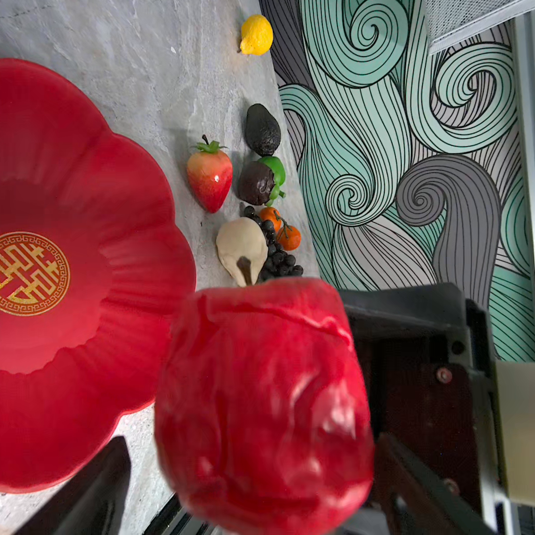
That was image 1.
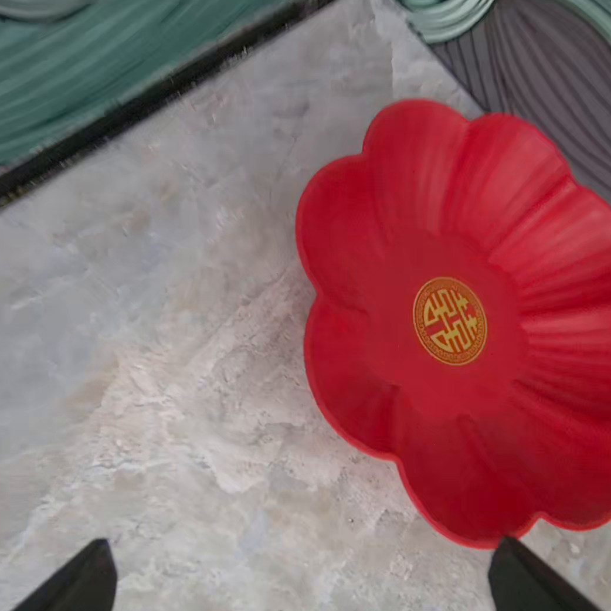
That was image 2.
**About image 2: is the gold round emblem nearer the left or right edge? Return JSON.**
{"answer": "right"}

